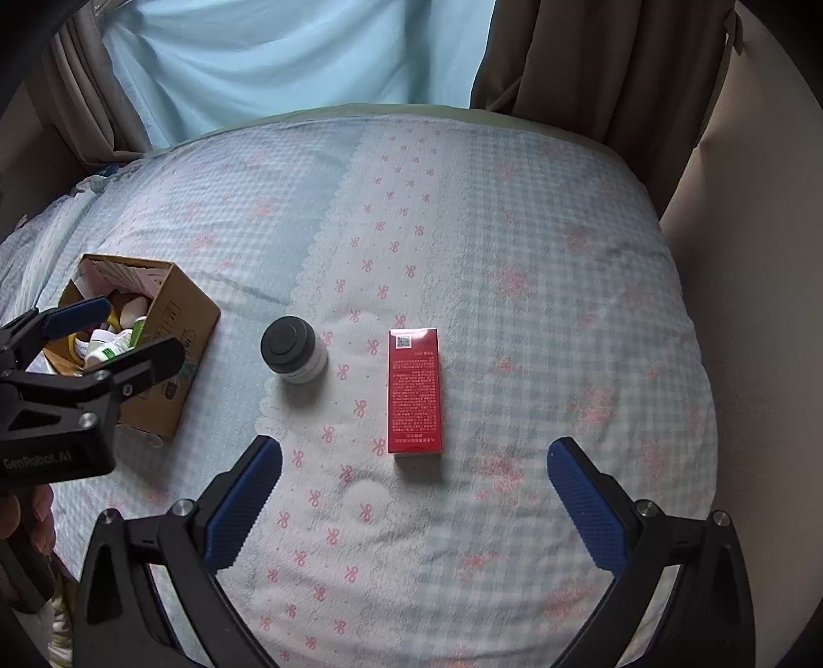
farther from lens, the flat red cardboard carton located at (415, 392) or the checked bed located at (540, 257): checked bed
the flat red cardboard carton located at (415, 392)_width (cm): 4.0
